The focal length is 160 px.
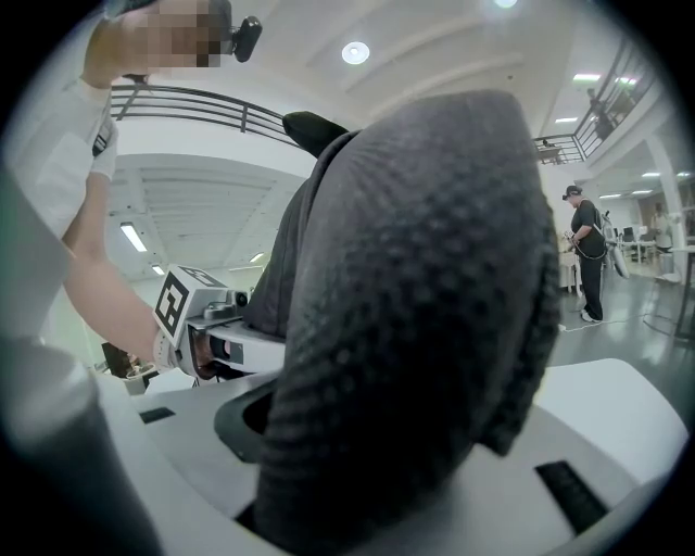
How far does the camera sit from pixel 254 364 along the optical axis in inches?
4.39

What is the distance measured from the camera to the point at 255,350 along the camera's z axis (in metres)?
0.111
